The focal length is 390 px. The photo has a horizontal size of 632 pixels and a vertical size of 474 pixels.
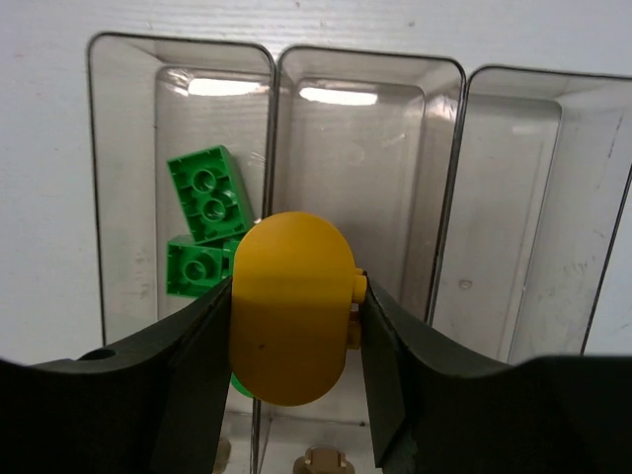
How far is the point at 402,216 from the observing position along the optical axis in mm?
231

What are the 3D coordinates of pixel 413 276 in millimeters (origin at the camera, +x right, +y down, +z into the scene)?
(60, 20, 239)

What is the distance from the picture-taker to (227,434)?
0.805 ft

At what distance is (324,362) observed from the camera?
0.407 ft

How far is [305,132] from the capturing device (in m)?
0.22

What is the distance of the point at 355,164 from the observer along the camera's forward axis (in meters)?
0.22

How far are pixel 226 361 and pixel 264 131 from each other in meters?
0.14

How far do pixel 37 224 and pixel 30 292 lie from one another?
1.86 inches

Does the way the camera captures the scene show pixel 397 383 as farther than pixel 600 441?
Yes

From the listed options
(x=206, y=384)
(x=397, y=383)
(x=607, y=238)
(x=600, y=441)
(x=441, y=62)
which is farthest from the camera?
(x=607, y=238)

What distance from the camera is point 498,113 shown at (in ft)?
0.71

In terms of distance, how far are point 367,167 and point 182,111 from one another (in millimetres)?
111

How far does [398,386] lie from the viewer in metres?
0.07

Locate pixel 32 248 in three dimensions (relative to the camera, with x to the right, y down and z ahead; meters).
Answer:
(-0.180, 0.003, 0.242)

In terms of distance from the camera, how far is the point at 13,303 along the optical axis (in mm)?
252

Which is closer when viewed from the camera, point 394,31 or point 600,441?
point 600,441

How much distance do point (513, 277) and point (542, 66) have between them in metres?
0.12

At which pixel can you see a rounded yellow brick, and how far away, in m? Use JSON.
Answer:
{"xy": [292, 285], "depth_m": 0.122}
